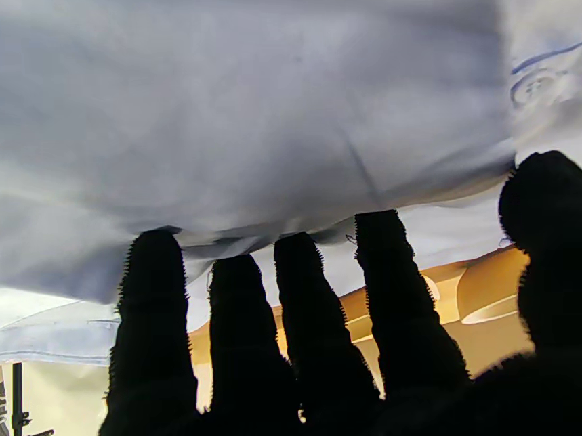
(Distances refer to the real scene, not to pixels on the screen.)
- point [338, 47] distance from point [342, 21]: 6 mm.
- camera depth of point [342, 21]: 71 mm.
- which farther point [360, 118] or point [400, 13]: Point [360, 118].
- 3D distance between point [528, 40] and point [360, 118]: 45 mm.
